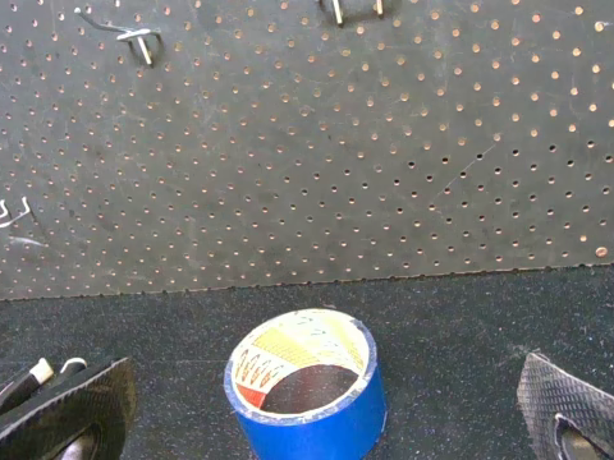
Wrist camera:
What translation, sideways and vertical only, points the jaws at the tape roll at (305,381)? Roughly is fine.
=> 2cm left and 16cm down
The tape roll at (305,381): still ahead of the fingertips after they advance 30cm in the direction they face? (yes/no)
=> no
